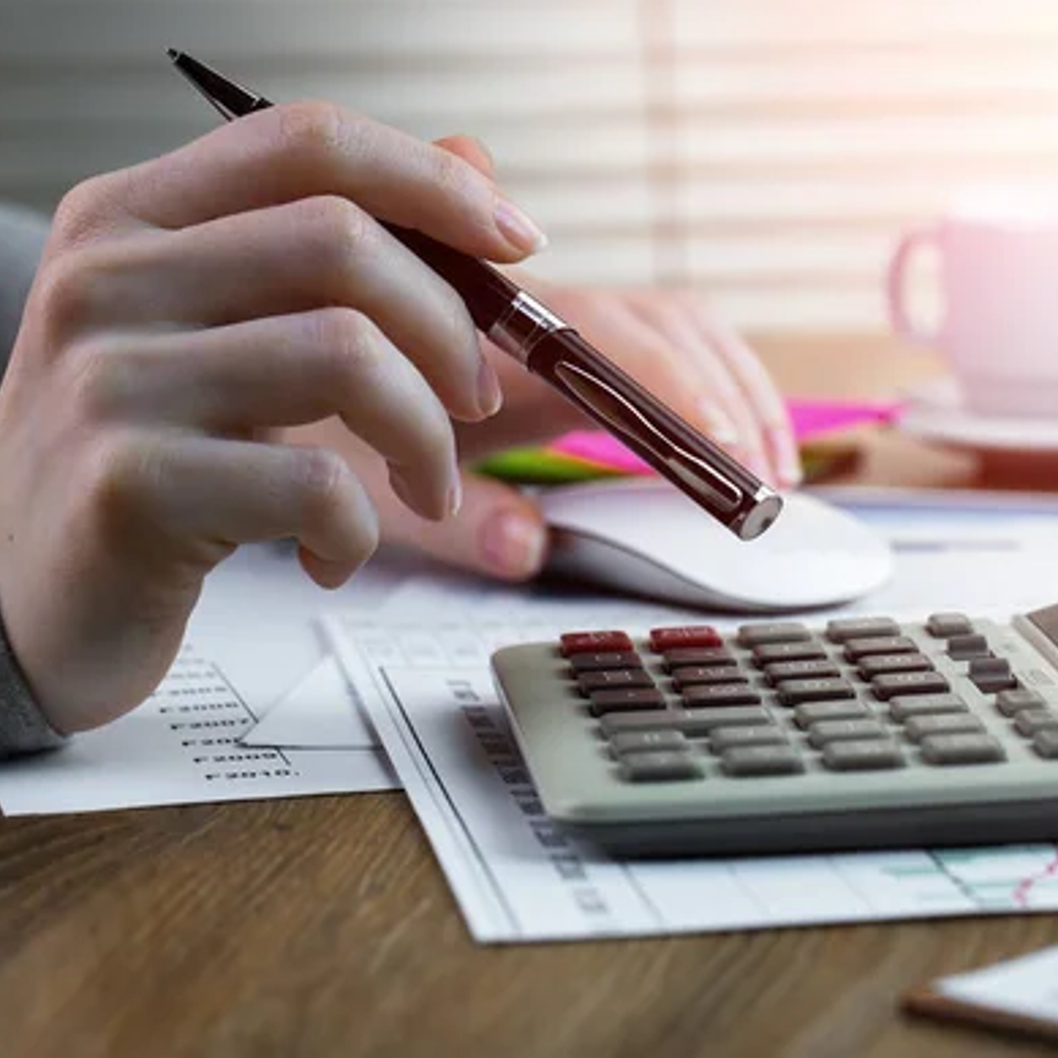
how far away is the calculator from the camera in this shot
About 25.1 inches from the camera.
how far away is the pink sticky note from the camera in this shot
About 41.4 inches from the camera.
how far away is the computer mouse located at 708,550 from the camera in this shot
About 32.1 inches from the camera.
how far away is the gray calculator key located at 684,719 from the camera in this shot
About 25.2 inches from the camera.
